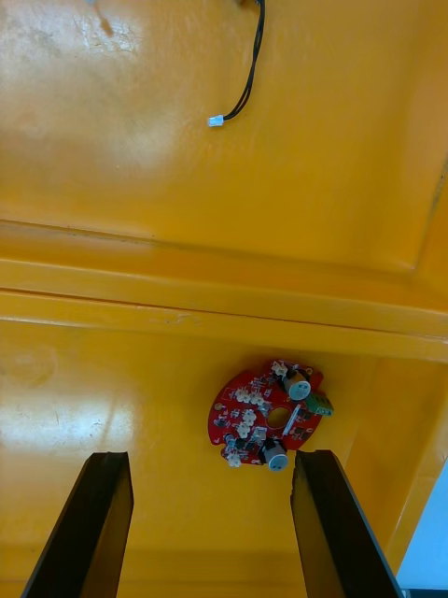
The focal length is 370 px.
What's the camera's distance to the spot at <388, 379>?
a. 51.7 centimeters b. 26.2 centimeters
b
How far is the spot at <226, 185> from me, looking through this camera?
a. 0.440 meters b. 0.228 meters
b
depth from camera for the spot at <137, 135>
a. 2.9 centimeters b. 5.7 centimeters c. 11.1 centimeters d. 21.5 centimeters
d
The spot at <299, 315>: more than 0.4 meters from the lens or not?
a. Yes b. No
b
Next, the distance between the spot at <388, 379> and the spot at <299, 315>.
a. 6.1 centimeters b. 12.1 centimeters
b
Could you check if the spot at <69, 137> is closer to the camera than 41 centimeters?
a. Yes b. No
a
